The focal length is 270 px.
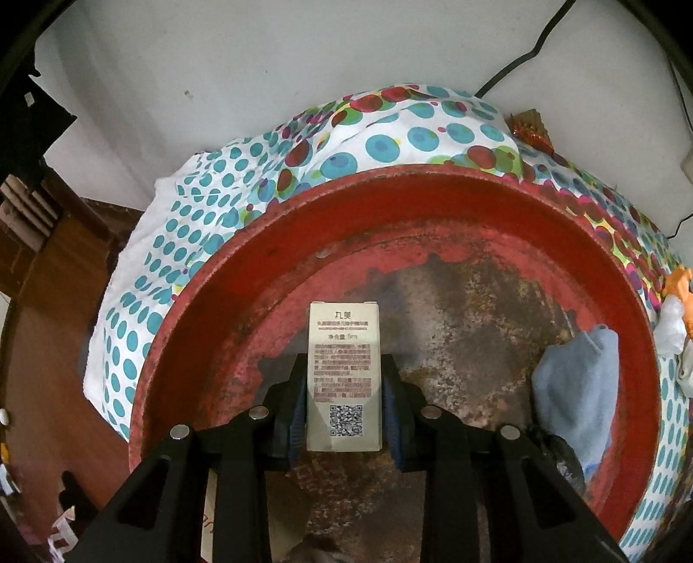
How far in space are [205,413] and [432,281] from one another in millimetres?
145

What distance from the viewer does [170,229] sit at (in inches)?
13.92

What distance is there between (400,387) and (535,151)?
0.286 m

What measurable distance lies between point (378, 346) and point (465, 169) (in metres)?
0.113

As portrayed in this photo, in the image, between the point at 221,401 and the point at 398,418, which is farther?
the point at 221,401

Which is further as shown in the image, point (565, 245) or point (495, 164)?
point (495, 164)

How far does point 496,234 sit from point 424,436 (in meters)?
0.144

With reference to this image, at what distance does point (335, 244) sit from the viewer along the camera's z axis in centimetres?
15.3

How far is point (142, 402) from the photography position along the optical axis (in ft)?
0.276

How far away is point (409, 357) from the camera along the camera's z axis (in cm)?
13.1

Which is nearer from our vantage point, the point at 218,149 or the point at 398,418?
the point at 398,418

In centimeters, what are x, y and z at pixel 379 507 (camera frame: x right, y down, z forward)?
(1.7, 10.6, 10.1)

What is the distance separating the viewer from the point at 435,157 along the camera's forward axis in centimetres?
16.7

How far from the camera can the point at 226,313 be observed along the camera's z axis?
126mm

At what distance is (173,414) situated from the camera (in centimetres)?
10.1

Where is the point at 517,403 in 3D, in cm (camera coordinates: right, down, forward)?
(9.6, 6.1, 11.8)

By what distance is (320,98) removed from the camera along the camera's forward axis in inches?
11.07

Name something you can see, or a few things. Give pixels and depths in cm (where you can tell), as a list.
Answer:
- light blue cloth (576, 390)
- big red basin (433, 182): 13.5 cm
- small pale box (344, 377): 10.0 cm
